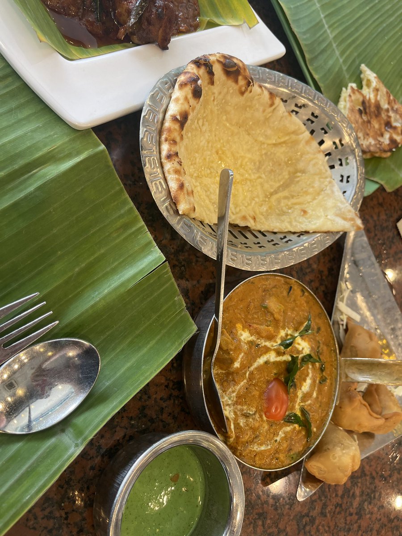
Measured from the camera, the metal serving plate near (246, 237) is 46.3 centimeters away.
In camera coordinates, the silver spoon near (219, 289) has a depth of 41.0 centimeters.
In the real scene, the fried samosa pastry near (334, 456) and the metal serving plate near (246, 237) are separated by 19.4 centimeters, point to point.
From where the picture was taken, the naan bread near (249, 150) is about 47.3 centimeters away.
